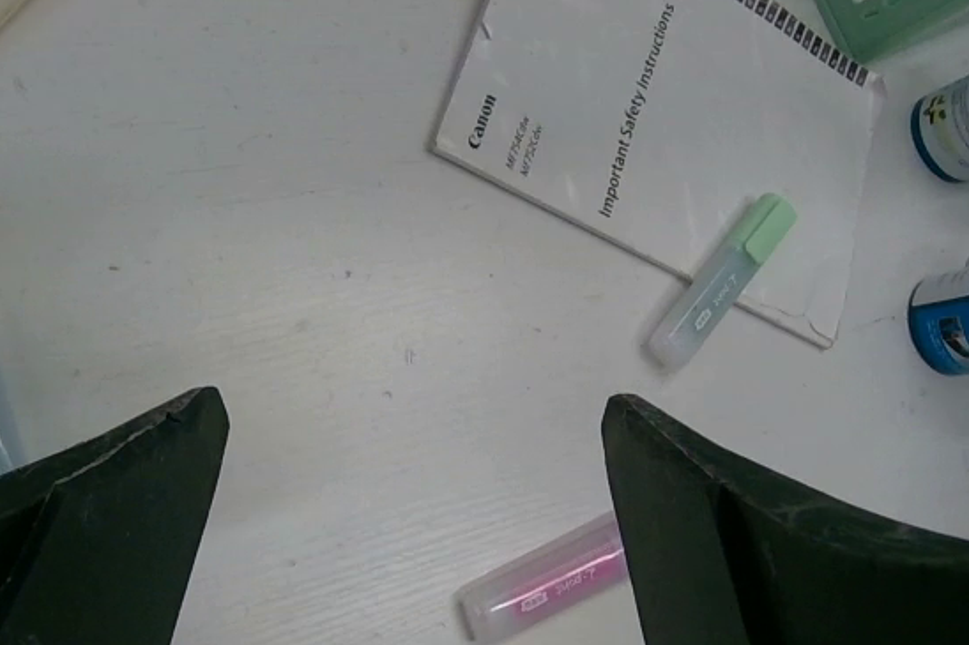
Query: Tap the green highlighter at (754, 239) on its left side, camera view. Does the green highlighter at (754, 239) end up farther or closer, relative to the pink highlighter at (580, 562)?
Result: Farther
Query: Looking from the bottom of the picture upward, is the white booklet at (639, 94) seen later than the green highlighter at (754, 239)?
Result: Yes
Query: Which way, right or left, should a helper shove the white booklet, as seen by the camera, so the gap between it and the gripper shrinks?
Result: Left
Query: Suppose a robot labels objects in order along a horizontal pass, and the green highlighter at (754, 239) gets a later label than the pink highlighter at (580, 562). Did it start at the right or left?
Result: Left
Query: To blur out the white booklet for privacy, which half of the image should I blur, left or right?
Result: Right
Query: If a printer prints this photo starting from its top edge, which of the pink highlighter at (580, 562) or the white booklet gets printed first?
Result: The white booklet
